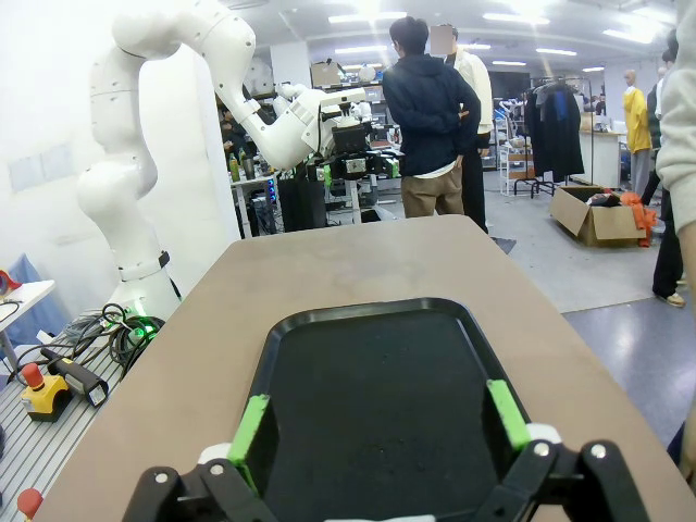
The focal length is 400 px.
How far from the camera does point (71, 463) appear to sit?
31.3 centimetres

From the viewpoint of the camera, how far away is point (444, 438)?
1.002ft

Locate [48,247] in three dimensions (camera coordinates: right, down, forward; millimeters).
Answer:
(-1755, -158, 1926)

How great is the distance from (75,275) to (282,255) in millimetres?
1899

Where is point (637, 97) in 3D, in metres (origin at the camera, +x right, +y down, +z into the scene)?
(3.203, -1.905, 3.111)

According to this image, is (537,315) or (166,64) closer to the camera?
(537,315)

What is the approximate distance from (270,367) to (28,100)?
234.4 cm

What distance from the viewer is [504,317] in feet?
1.503

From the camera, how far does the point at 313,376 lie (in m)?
0.417

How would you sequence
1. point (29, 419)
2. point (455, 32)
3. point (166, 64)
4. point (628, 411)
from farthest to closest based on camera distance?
1. point (455, 32)
2. point (166, 64)
3. point (29, 419)
4. point (628, 411)

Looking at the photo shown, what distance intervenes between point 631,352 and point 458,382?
1.814 metres

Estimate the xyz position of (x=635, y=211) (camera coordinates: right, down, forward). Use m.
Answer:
(2.439, -0.516, 2.625)

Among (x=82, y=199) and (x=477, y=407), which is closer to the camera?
(x=477, y=407)

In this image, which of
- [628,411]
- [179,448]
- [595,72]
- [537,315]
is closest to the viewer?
[628,411]

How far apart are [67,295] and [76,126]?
1.024 meters

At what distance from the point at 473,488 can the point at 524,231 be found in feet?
11.503

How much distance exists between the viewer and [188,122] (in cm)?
172.0

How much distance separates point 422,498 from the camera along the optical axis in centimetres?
25.5

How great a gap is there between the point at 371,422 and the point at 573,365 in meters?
0.213

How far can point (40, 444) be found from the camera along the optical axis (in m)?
0.489

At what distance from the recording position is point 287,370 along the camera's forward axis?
43.5cm

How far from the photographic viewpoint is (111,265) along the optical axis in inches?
79.13

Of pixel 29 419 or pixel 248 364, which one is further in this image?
pixel 29 419
